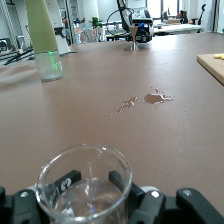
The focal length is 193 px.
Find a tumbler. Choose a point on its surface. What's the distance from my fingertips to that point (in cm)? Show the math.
Where the fingertips would meet: pixel (97, 175), depth: about 16.4 cm
Tumbler: pixel (84, 184), depth: about 14.1 cm
Forward = object depth - fingertip depth = 14.1 - 16.4 = -2.3 cm
Right of the fingertips: about -0.8 cm
Down from the fingertips: about -0.1 cm
Total distance = sqrt(forward^2 + right^2 + down^2) = sqrt((-2.3)^2 + (-0.8)^2 + (-0.1)^2) = 2.4 cm
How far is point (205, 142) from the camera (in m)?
0.220
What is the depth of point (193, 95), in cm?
35.4
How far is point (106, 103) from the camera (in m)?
0.363
